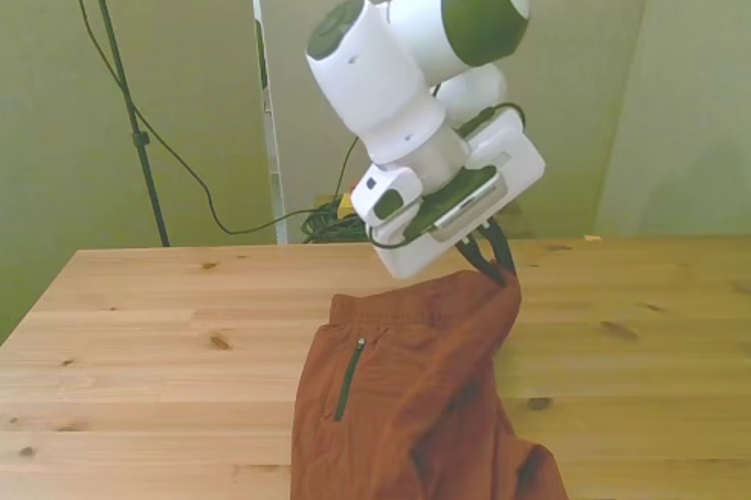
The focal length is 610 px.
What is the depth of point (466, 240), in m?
0.656
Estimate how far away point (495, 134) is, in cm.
60.4
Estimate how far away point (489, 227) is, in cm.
65.6
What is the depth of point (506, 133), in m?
0.605
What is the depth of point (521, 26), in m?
0.546
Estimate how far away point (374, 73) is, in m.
0.526
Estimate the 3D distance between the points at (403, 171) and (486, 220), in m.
0.125
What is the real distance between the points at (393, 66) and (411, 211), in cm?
14.2
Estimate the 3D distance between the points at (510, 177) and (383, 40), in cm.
19.9
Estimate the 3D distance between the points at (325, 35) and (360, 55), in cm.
4.1
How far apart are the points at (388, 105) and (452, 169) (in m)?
0.092
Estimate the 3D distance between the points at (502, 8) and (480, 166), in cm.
15.0
